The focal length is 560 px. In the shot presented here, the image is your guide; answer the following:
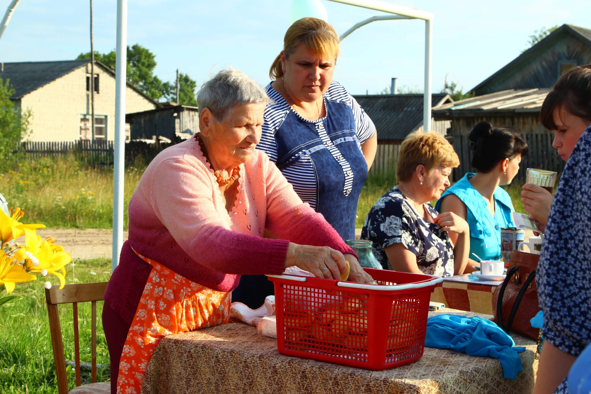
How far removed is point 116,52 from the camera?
3605mm

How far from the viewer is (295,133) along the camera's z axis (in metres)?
3.04

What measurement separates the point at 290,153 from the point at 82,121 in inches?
1596

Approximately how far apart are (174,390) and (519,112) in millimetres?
18694

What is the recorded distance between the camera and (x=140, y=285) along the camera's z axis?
2041 millimetres

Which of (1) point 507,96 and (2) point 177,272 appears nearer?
(2) point 177,272

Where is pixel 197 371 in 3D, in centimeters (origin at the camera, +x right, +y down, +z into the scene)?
(-34, 60, 194)

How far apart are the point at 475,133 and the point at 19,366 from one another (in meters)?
3.76

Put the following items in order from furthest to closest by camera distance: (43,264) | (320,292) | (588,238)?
(320,292) → (43,264) → (588,238)

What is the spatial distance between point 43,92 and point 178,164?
3977 centimetres

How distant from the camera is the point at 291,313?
1776mm

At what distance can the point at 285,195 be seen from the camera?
2334mm

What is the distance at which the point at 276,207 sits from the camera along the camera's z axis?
7.58 ft

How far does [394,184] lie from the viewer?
790 inches

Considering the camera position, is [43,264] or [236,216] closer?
[43,264]

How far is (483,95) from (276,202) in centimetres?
2723

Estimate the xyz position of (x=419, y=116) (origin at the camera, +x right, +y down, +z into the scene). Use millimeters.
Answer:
(7221, -4705, 32844)

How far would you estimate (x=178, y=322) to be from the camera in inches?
80.3

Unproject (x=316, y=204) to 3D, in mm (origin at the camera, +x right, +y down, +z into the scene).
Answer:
(114, 41, 3092)

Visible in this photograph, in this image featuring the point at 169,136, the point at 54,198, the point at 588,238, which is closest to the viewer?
the point at 588,238

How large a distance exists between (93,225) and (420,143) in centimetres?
883

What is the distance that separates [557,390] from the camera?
988mm
